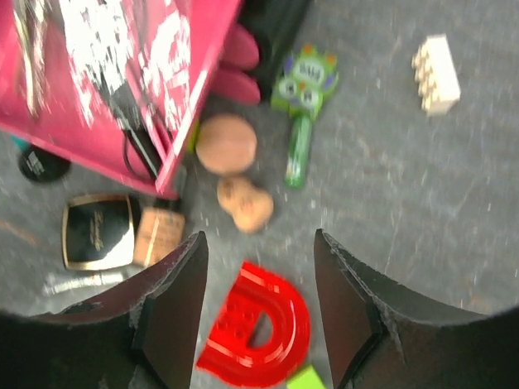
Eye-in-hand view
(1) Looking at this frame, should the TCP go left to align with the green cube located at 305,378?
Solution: No.
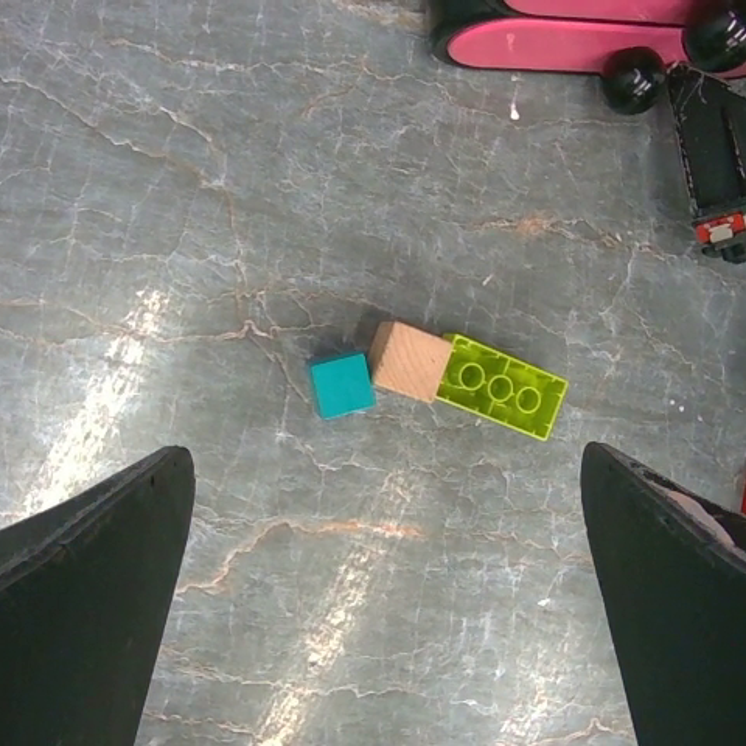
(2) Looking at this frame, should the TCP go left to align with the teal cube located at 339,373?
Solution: Yes.
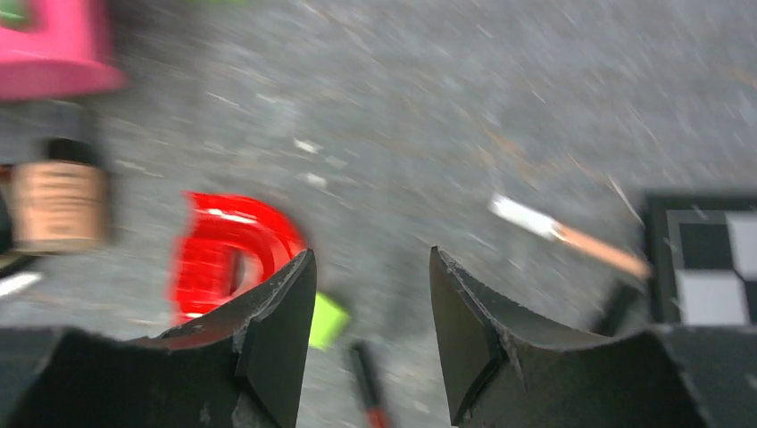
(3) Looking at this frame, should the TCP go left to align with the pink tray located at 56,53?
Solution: Yes.
